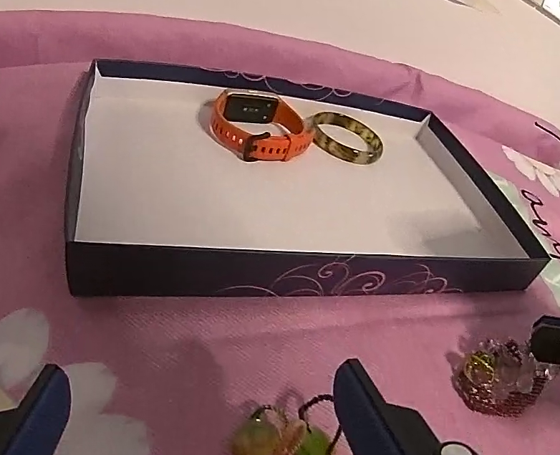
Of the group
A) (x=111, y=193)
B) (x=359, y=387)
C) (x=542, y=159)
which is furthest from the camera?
(x=542, y=159)

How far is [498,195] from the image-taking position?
31.6 cm

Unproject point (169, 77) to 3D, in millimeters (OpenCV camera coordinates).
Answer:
(-77, -111, 302)

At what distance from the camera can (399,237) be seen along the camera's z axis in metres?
0.275

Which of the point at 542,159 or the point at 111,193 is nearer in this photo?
the point at 111,193

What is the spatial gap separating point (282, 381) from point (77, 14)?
0.331 meters

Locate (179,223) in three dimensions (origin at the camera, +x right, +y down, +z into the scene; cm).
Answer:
(-5.1, -0.2, 22.1)

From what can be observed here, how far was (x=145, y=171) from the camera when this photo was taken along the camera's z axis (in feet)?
0.794

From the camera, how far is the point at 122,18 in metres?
0.331

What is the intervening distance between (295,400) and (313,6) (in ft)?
1.166

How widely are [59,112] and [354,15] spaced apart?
0.297 m

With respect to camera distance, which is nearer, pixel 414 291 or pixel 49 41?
pixel 414 291

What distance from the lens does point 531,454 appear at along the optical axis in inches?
7.10

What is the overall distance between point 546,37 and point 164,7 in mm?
483

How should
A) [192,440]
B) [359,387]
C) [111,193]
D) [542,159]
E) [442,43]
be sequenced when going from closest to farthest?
[359,387] → [192,440] → [111,193] → [442,43] → [542,159]

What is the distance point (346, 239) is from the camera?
0.835 feet

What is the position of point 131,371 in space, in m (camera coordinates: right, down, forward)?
(-0.055, 0.055, 0.154)

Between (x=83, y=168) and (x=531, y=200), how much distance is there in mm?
388

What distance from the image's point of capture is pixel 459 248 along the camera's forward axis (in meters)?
0.289

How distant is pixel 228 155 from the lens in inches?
11.01

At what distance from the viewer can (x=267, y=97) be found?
0.311 m

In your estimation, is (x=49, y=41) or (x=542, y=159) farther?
(x=542, y=159)

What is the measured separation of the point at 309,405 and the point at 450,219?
20.5 cm
